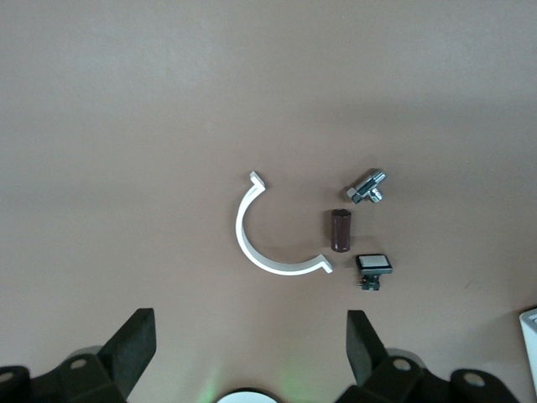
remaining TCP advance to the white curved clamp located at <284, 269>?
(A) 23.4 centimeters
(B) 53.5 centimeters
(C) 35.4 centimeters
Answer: (C) 35.4 centimeters
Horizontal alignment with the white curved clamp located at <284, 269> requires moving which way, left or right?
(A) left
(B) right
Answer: (B) right
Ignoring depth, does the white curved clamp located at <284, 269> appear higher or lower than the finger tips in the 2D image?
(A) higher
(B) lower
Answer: (A) higher
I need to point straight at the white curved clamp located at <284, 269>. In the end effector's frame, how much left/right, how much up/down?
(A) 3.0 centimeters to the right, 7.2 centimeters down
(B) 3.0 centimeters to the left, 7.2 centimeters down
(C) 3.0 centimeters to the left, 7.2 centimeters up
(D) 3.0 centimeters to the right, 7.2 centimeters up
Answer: (A) 3.0 centimeters to the right, 7.2 centimeters down
